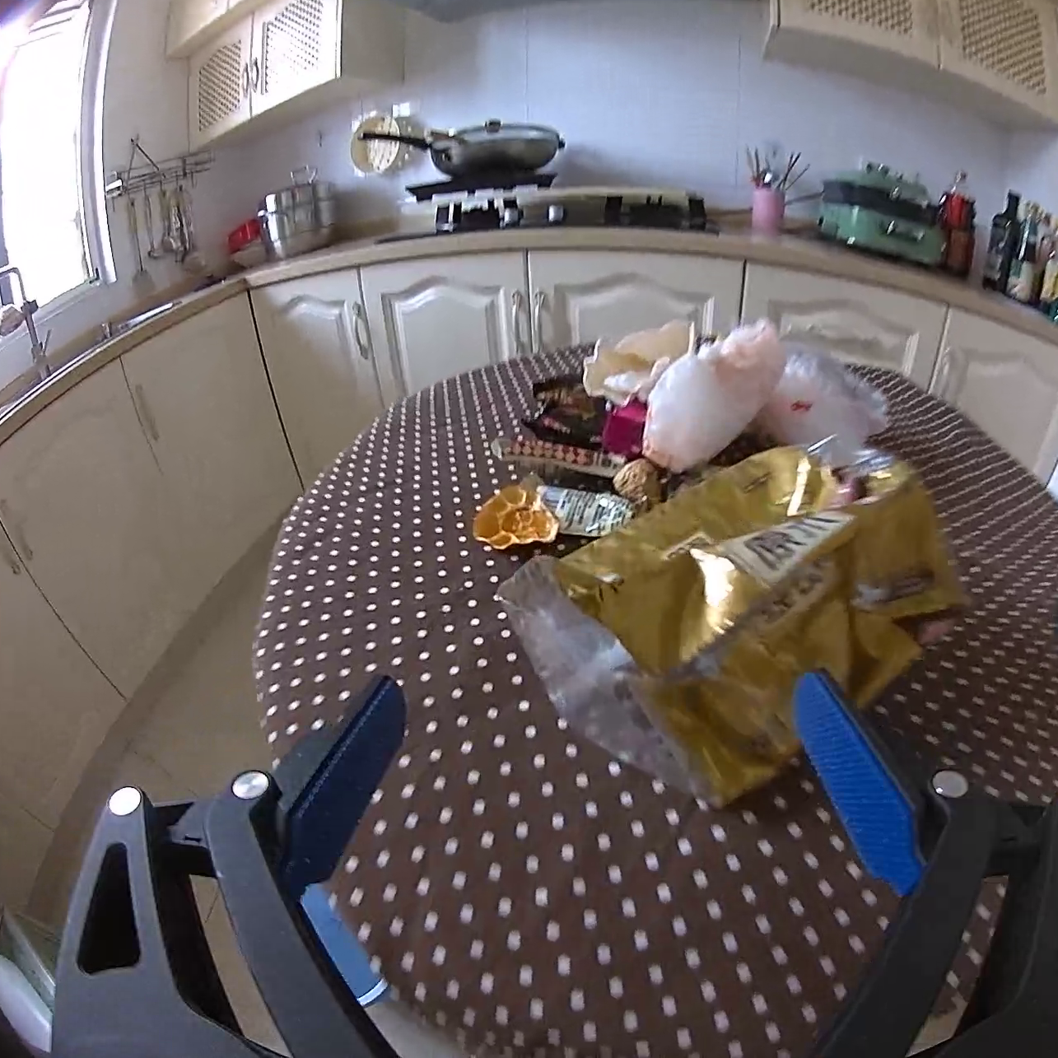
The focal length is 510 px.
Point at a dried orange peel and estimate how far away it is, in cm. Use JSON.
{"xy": [513, 517], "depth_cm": 25.3}
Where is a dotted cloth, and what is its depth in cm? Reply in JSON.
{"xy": [545, 900], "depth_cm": 12.1}
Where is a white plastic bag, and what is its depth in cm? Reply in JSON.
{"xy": [710, 394], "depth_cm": 23.8}
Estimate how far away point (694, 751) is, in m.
0.140
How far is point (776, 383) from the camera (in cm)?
27.6
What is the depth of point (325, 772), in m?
0.075
